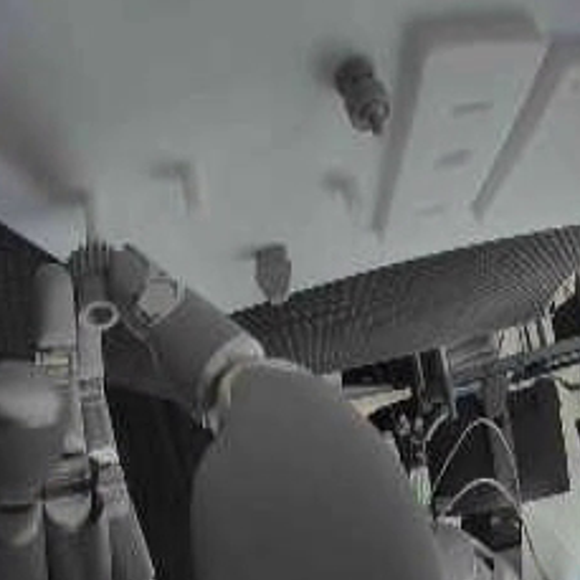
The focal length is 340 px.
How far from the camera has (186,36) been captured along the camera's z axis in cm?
8.8

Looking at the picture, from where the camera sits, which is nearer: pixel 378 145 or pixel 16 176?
pixel 16 176

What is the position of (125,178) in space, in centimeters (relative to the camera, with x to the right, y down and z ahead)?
(-6.0, -3.8, 12.2)

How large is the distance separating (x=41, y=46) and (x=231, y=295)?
189mm

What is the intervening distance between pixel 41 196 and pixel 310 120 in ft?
0.344

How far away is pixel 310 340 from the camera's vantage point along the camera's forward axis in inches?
16.61

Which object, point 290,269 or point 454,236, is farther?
point 454,236

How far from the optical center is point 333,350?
0.503m

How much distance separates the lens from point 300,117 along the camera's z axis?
0.128 metres

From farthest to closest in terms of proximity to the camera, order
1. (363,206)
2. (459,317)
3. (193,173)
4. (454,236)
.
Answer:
(459,317)
(454,236)
(363,206)
(193,173)

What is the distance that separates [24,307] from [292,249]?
173mm

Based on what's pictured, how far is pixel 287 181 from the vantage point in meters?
0.158

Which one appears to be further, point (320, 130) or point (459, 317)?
point (459, 317)

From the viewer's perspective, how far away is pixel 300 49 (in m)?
0.104

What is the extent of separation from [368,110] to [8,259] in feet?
0.544

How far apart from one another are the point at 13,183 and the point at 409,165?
0.527ft

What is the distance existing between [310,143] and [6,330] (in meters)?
0.221

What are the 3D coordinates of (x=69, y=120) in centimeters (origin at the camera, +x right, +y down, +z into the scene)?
(-6.4, -4.8, 9.1)

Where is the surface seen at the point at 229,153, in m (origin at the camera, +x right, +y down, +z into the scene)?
(-0.021, -0.043, 0.132)

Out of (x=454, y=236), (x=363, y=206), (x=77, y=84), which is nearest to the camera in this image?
(x=77, y=84)

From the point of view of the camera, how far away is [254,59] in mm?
102

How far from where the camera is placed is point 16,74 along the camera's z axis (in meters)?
0.070

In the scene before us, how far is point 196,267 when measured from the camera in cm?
19.8
